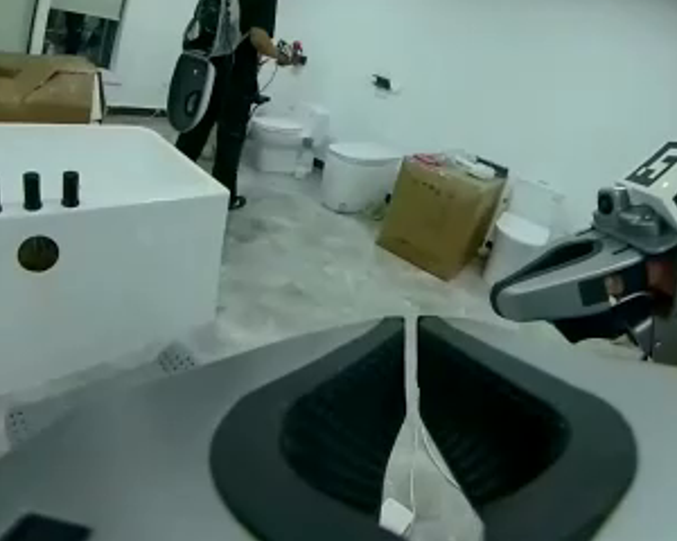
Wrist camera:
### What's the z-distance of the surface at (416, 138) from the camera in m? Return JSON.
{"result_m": 2.71}

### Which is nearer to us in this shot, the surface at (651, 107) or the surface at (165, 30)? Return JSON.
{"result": "surface at (651, 107)"}

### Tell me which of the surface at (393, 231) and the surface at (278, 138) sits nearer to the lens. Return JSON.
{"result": "surface at (393, 231)"}

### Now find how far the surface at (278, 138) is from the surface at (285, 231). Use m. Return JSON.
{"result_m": 1.10}

